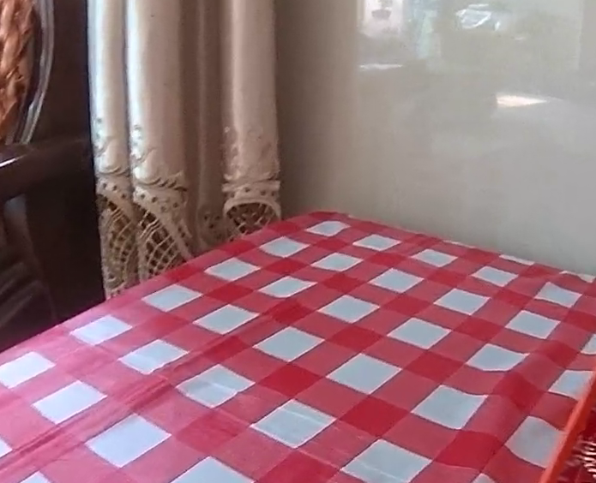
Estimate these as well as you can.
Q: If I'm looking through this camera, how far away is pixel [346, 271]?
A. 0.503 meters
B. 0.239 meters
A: A.
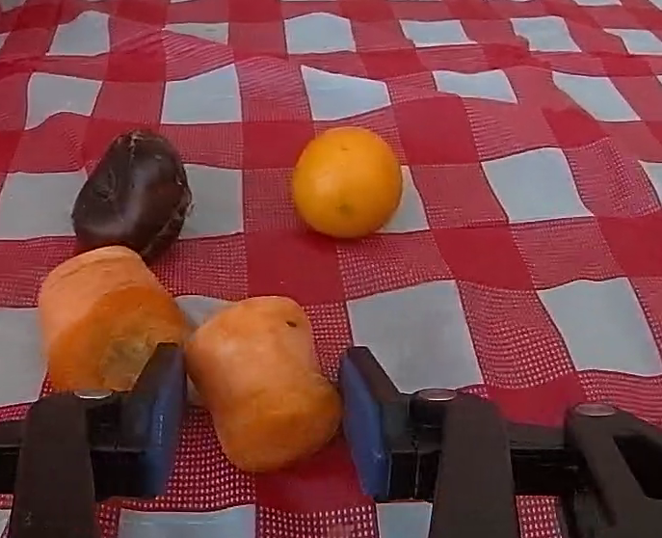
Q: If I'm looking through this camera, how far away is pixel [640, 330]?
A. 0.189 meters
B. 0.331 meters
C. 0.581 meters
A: A.
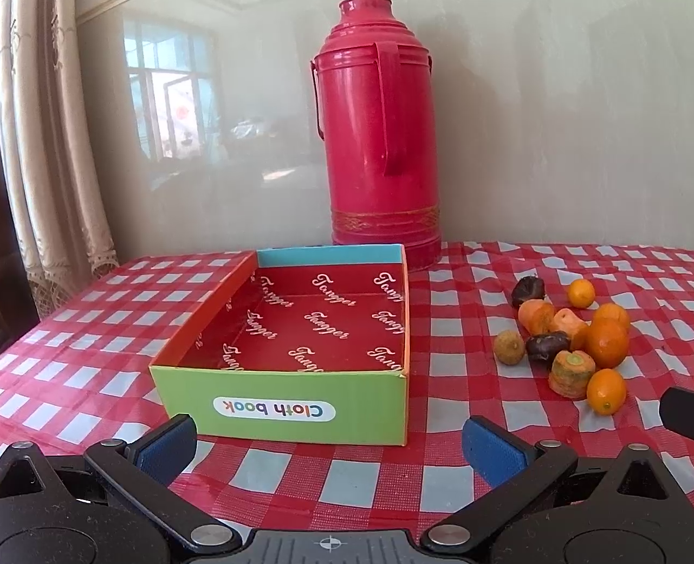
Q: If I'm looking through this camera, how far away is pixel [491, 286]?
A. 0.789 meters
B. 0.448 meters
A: B.
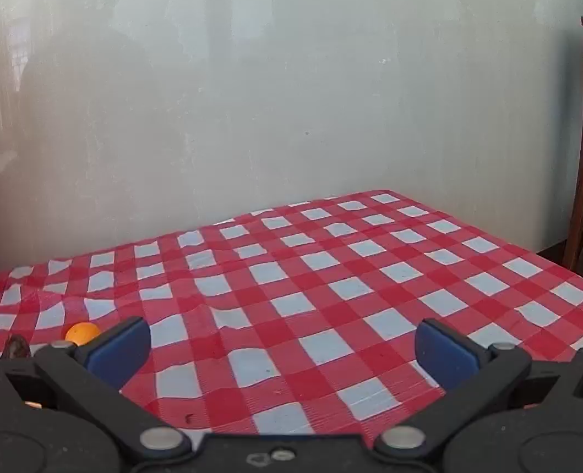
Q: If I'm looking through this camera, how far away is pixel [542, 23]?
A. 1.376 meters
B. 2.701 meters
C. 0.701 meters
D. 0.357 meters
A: C.
